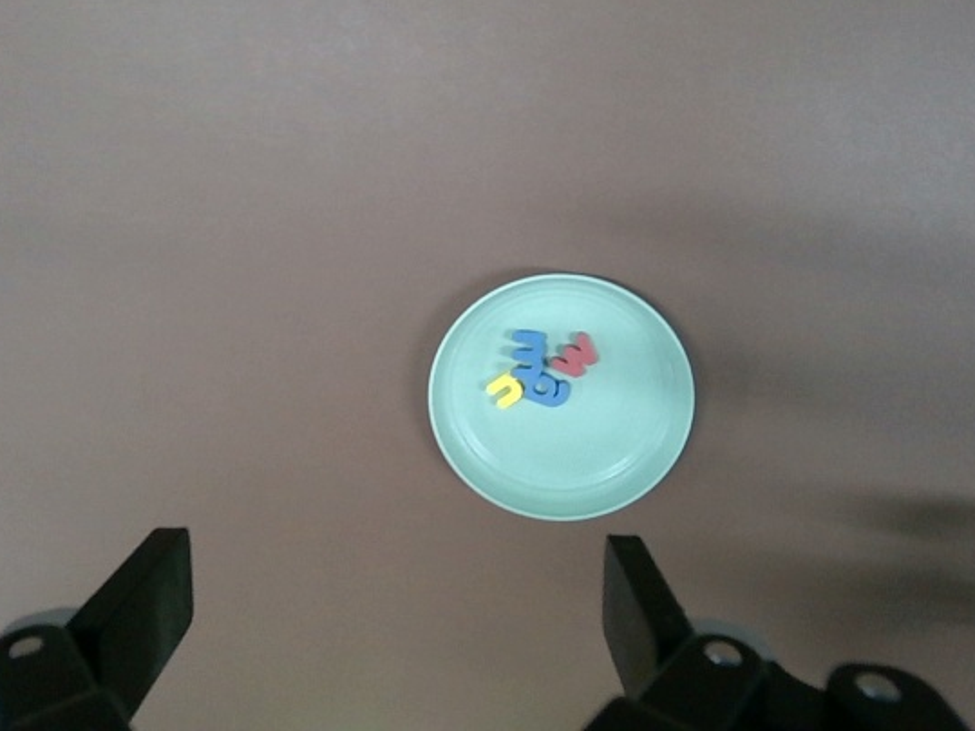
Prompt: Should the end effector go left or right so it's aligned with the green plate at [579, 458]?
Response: right

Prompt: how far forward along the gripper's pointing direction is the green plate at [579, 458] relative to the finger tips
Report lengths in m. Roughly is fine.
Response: 0.39

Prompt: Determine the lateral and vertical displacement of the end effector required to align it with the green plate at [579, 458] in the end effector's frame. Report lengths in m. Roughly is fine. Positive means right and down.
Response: [0.12, 0.10]

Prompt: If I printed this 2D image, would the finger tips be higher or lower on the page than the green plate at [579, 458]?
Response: lower

